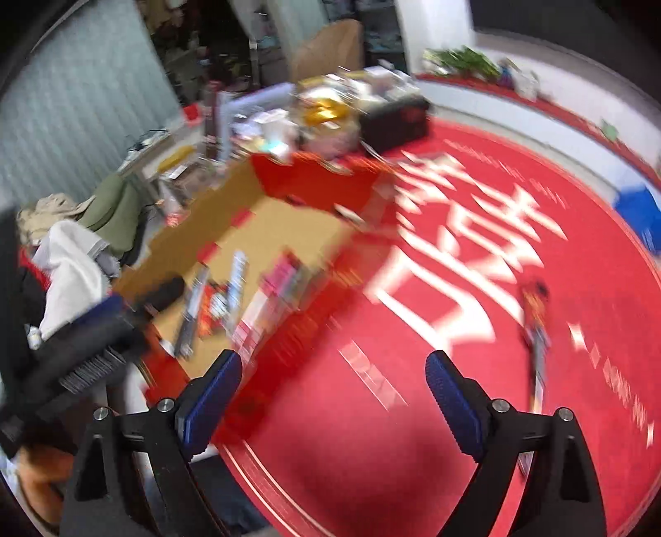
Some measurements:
1. Give the depth of the spot at (231, 382) relative to the camera. Roughly is fine.
97mm
2. Looking at this photo, what's the depth of the spot at (350, 261)? Roughly is fine.
206mm
3. Guess how far the spot at (362, 333) is from the lens. Roughly is fine.
230mm
4. What distance is the spot at (227, 240) from the camera at? Roughly is fine.
360mm
5. How far does the spot at (551, 274) lie from the point of view of this shot? Roughly is fine.
207mm
